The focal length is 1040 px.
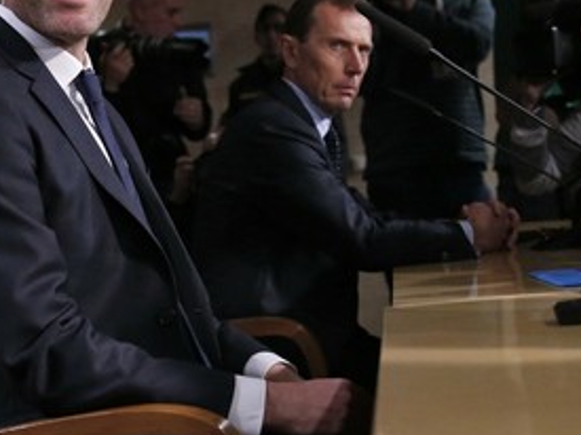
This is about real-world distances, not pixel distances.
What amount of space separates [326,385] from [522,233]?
1643 mm

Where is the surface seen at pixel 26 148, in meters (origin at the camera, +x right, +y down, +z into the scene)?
(-0.30, -0.08, 1.16)

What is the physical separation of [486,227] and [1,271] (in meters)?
1.38

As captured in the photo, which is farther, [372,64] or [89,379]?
[372,64]

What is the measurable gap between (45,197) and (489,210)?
51.3 inches

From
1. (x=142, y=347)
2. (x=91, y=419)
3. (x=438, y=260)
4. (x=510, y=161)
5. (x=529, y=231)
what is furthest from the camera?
(x=510, y=161)

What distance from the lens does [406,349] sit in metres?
1.13

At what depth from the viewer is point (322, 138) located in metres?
2.28

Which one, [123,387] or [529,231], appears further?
[529,231]

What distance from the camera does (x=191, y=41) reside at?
3.30 meters

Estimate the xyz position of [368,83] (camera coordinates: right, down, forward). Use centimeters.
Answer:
(23, -40, 311)

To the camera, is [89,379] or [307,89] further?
[307,89]

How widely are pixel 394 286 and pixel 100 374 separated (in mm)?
807

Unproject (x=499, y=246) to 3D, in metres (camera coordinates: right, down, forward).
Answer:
(0.45, 0.06, 2.31)

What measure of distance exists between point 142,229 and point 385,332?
1.04 ft

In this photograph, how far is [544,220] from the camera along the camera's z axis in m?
3.55

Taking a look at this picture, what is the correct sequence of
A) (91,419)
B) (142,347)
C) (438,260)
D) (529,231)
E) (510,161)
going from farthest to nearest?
(510,161) → (529,231) → (438,260) → (142,347) → (91,419)

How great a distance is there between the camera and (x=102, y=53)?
327 centimetres

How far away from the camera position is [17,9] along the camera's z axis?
135 cm

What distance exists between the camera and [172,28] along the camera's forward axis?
12.0 ft

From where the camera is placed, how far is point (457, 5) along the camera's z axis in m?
3.20

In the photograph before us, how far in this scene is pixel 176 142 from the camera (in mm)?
3482

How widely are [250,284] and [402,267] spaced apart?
32 centimetres
